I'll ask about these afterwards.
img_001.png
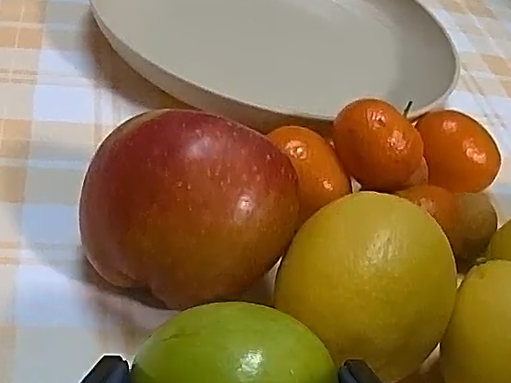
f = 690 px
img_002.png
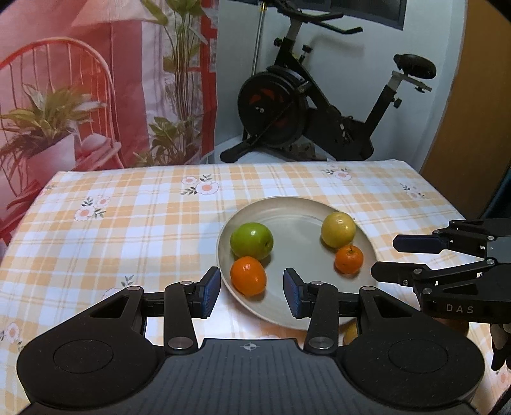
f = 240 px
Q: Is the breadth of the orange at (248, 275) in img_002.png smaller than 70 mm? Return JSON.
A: {"estimate": true}
